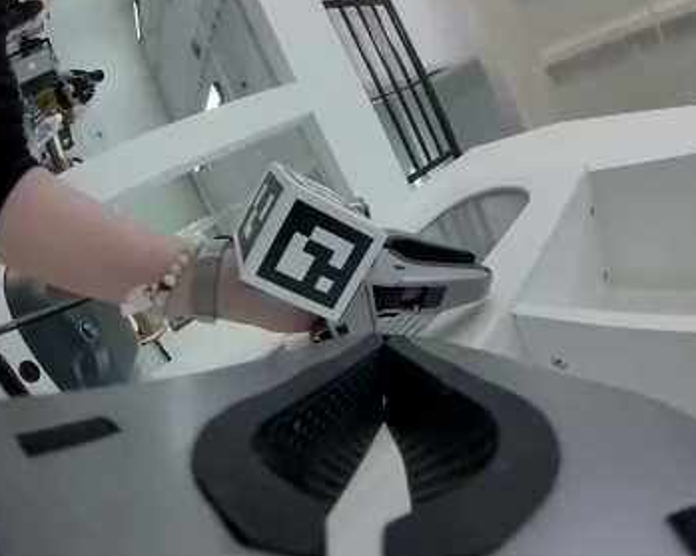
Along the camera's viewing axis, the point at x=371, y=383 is 0.11 meters out.
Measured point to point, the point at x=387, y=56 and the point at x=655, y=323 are 2.69 meters apart.
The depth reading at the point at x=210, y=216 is 5.91 meters.
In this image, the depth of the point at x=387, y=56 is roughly 2.05 meters.
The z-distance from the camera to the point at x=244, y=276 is 0.18 meters.
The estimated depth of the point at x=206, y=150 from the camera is 1.34 meters.
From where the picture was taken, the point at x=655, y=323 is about 0.15 meters away.
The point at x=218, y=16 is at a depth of 2.14 meters.
